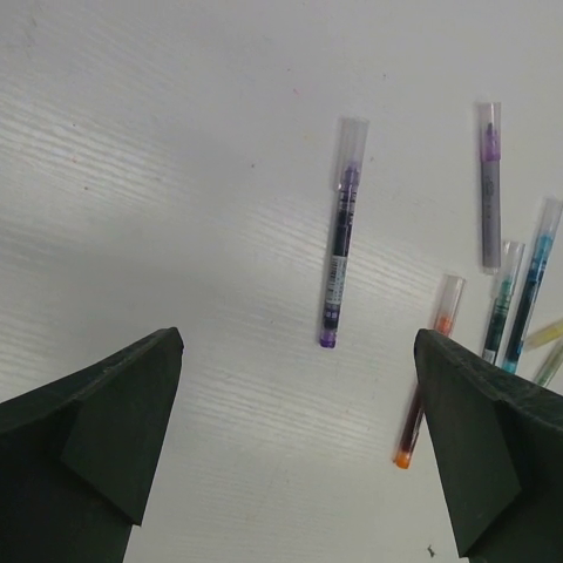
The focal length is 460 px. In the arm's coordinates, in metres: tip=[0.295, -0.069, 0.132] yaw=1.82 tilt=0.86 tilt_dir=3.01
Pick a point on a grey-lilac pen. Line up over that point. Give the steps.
Grey-lilac pen: at (488, 110)
Going straight down, the gripper lands at: (221, 295)
Offset right in the image ≈ 0.187 m
Offset up in the image ≈ 0.119 m
Image right, in the arm's axes = (cos(yaw), sin(yaw)) = (cos(1.82), sin(1.82)) = (-0.247, 0.969)
Image up, in the arm's axes = (-sin(yaw), cos(yaw)) = (-0.969, -0.247)
Move = offset right × image right + offset up × image up = 0.187 × (-0.247, 0.969) + 0.119 × (-0.969, -0.247) = (-0.162, 0.152) m
New position = tip + move = (0.295, -0.069) + (-0.162, 0.152) = (0.133, 0.083) m
Length of the move = √((-0.162)² + 0.152²) = 0.222 m
Lined up before the move (within 0.02 m)? 0.222 ≥ 0.02, so no
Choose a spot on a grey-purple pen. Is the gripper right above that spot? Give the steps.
Grey-purple pen: at (354, 128)
Going straight down, the gripper lands at: (221, 295)
Offset right in the image ≈ 0.084 m
Offset up in the image ≈ 0.098 m
Image right, in the arm's axes = (cos(yaw), sin(yaw)) = (cos(1.82), sin(1.82)) = (-0.247, 0.969)
Image up, in the arm's axes = (-sin(yaw), cos(yaw)) = (-0.969, -0.247)
Move = offset right × image right + offset up × image up = 0.084 × (-0.247, 0.969) + 0.098 × (-0.969, -0.247) = (-0.116, 0.057) m
New position = tip + move = (0.295, -0.069) + (-0.116, 0.057) = (0.179, -0.012) m
Length of the move = √((-0.116)² + 0.057²) = 0.129 m
Lined up (within 0.02 m)? 0.129 ≥ 0.02, so no
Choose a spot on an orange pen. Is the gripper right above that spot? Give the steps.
Orange pen: at (454, 284)
Going straight down, the gripper lands at: (221, 295)
Offset right in the image ≈ 0.165 m
Offset up in the image ≈ -0.002 m
Image right, in the arm's axes = (cos(yaw), sin(yaw)) = (cos(1.82), sin(1.82)) = (-0.247, 0.969)
Image up, in the arm's axes = (-sin(yaw), cos(yaw)) = (-0.969, -0.247)
Move = offset right × image right + offset up × image up = 0.165 × (-0.247, 0.969) + (-0.002) × (-0.969, -0.247) = (-0.039, 0.160) m
New position = tip + move = (0.295, -0.069) + (-0.039, 0.160) = (0.256, 0.091) m
Length of the move = √((-0.039)² + 0.160²) = 0.165 m
Lined up (within 0.02 m)? 0.165 ≥ 0.02, so no
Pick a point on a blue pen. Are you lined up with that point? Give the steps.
Blue pen: at (553, 205)
Going straight down, the gripper lands at: (221, 295)
Offset right in the image ≈ 0.256 m
Offset up in the image ≈ 0.054 m
Image right, in the arm's axes = (cos(yaw), sin(yaw)) = (cos(1.82), sin(1.82)) = (-0.247, 0.969)
Image up, in the arm's axes = (-sin(yaw), cos(yaw)) = (-0.969, -0.247)
Move = offset right × image right + offset up × image up = 0.256 × (-0.247, 0.969) + 0.054 × (-0.969, -0.247) = (-0.116, 0.235) m
New position = tip + move = (0.295, -0.069) + (-0.116, 0.235) = (0.179, 0.166) m
Length of the move = √((-0.116)² + 0.235²) = 0.262 m
Lined up (within 0.02 m)? 0.262 ≥ 0.02, so no
